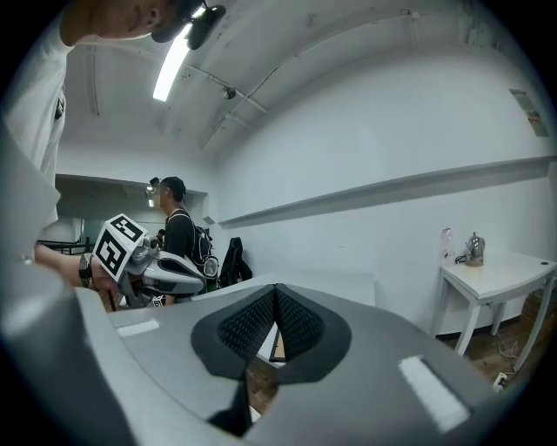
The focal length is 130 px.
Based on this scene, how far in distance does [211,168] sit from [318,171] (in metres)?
2.44

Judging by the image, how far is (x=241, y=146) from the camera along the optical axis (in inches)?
82.41

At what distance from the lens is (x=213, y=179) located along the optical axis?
2628mm

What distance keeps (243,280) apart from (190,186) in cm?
201.8

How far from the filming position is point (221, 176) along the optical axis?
2512mm

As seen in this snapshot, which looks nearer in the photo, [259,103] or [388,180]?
[388,180]

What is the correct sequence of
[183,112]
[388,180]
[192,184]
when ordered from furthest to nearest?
[192,184]
[183,112]
[388,180]

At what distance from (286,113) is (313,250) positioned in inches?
68.86

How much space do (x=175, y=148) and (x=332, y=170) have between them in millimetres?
2878

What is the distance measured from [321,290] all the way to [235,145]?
2.64m

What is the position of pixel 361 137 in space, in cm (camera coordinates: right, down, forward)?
(71.3, -71.9, 90.7)

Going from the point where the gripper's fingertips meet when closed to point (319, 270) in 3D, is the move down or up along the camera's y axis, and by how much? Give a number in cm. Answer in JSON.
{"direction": "down", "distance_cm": 46.1}

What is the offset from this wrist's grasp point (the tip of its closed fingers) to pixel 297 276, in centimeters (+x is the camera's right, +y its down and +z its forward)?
(17.6, 45.1, 102.5)

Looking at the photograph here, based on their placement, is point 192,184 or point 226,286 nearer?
point 226,286

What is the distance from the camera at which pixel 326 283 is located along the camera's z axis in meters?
0.89

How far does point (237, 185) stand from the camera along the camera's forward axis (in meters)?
2.10

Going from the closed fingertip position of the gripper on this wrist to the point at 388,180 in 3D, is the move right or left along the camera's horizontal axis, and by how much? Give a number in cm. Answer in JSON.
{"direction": "right", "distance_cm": 83.1}

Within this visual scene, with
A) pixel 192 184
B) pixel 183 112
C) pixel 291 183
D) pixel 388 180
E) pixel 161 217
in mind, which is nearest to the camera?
pixel 388 180

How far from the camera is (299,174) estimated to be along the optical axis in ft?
4.32

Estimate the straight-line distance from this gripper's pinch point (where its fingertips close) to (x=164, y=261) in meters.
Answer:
0.23

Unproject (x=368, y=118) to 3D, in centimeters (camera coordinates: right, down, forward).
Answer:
(79.1, -89.7, 84.8)

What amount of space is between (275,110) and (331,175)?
140.6cm

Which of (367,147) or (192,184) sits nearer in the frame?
(367,147)

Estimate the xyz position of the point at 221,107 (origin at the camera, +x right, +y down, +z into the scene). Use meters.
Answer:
(-0.944, -1.877, 1.677)

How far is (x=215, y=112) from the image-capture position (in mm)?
1755

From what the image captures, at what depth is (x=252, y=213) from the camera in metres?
1.84

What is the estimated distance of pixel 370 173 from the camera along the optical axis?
880mm
